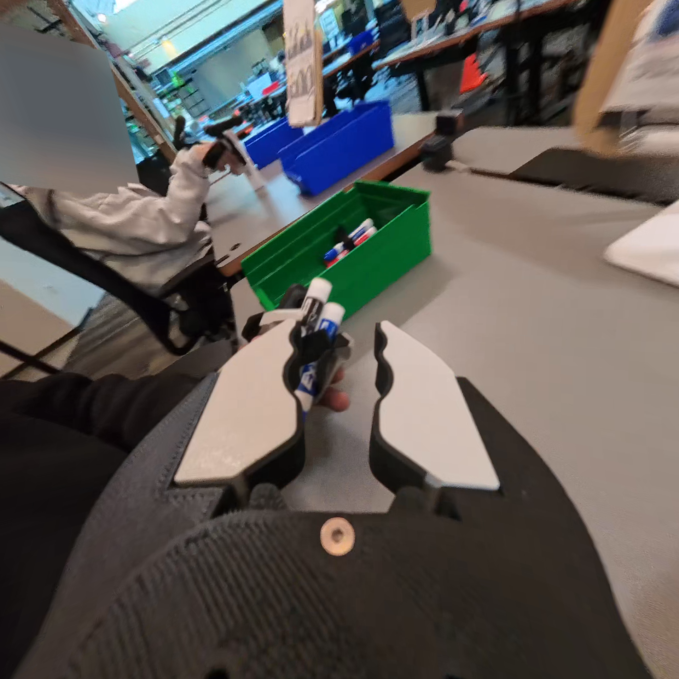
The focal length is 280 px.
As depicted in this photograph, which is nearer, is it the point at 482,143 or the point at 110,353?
the point at 482,143

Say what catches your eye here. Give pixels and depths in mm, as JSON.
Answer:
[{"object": "black marker", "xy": [317, 293], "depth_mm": 238}, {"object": "grey table", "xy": [514, 330], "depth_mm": 330}, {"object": "green bin", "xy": [366, 283], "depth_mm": 439}]

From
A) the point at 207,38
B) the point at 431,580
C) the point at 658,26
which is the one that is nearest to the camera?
the point at 431,580

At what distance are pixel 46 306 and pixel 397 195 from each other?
4355 mm

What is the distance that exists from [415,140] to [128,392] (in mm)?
842

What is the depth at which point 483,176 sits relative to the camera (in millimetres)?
585

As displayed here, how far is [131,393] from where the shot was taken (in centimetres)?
36.7

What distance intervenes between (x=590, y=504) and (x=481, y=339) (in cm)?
17.8

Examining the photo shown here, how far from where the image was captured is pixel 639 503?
0.666ft

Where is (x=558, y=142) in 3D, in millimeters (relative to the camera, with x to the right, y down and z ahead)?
(415, -373, 540)

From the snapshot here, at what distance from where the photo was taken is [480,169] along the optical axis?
593 millimetres

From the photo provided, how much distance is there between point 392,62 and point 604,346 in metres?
3.066

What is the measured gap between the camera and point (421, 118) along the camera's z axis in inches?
33.14

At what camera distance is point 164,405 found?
0.361m

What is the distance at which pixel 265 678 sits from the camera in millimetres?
37

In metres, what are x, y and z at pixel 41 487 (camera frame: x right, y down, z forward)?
(-0.265, 0.132, 0.253)

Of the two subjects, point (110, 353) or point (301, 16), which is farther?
point (110, 353)

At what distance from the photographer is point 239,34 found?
4.898 metres
